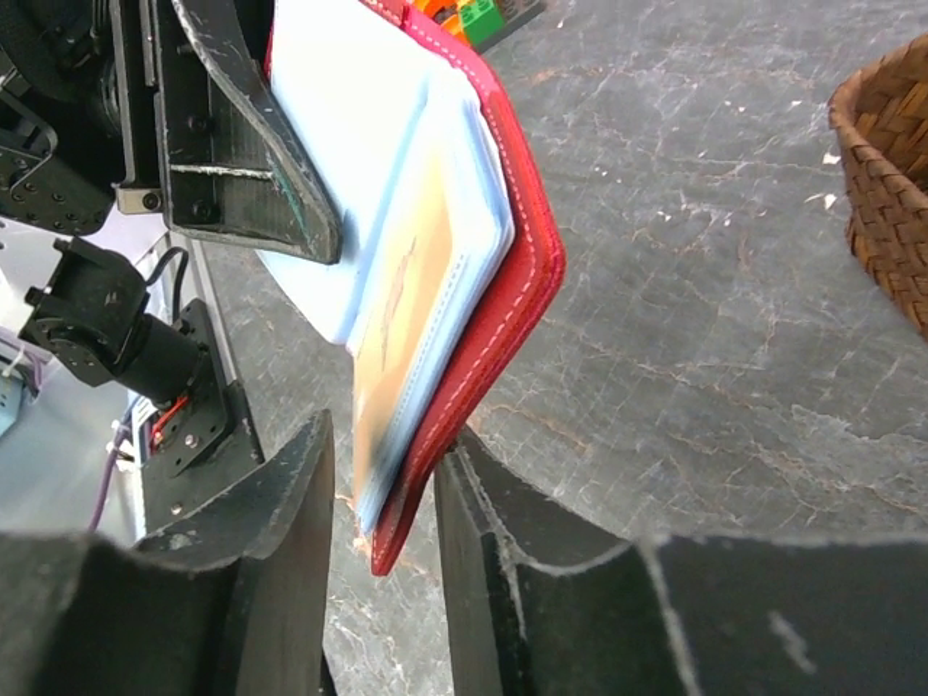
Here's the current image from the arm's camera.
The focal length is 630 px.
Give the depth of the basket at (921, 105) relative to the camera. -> 22.5 cm.
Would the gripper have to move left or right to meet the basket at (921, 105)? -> Right.
